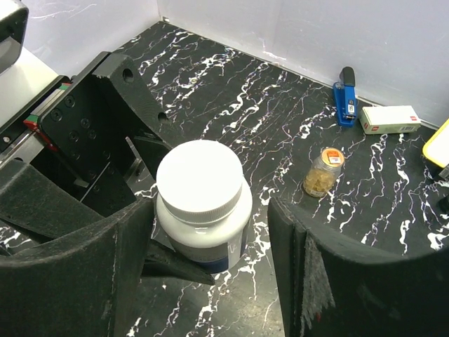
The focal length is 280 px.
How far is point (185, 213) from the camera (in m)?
0.116
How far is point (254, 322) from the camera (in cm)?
40.0
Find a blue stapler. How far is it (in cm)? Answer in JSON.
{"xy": [344, 88], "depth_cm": 63.9}
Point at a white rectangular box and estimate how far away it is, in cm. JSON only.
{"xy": [377, 119], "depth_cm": 59.5}
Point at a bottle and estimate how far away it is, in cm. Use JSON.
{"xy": [205, 198], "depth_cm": 11.7}
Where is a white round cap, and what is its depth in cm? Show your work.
Location: (200, 173)
Opposite edges: (156, 182), (242, 182)
Size in the image = 242 - 156 = 86 px
Physical size ≈ 3.8 cm
Depth = focal length × physical size / size in the image = 280 × 3.8 / 86 = 12.4 cm
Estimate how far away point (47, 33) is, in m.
0.621
